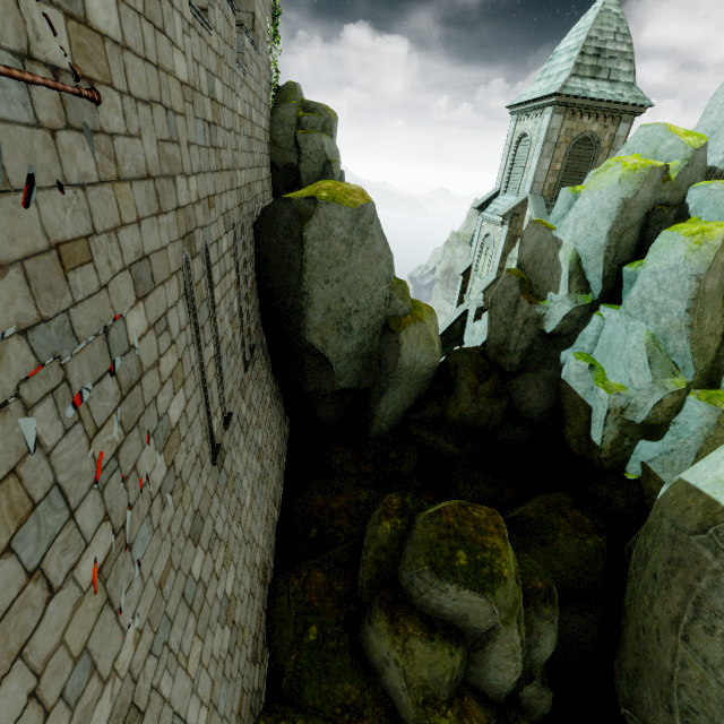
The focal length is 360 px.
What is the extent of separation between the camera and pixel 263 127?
37.0ft

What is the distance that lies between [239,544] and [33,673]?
17.3 feet

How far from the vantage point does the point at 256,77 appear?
9.84 metres

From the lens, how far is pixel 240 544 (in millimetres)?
7379

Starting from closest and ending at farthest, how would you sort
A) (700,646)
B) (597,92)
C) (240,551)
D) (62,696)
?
(62,696), (700,646), (240,551), (597,92)

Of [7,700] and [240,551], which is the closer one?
[7,700]

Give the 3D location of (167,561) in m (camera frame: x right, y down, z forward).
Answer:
(-2.44, 2.51, 4.55)

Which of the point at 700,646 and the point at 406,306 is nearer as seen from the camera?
the point at 700,646

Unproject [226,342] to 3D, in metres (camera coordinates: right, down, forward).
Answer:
(-2.74, -0.40, 7.35)

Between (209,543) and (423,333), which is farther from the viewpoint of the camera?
(423,333)

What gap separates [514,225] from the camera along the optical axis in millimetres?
22625

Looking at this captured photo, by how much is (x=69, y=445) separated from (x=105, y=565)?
126 cm

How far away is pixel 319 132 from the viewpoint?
516 inches

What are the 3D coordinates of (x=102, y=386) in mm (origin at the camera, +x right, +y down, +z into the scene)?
(-2180, 204, 3039)

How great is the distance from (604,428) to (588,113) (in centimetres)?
1895

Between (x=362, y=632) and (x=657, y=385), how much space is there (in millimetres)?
9569

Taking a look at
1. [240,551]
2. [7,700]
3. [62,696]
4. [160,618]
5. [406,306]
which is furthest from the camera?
[406,306]

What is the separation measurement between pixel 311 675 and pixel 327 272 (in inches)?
348

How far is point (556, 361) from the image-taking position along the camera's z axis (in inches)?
480

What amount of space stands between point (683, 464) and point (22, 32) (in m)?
14.3

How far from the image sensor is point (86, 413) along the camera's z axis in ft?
9.28

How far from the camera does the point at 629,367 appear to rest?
33.2ft

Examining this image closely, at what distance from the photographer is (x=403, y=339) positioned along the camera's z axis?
1151cm
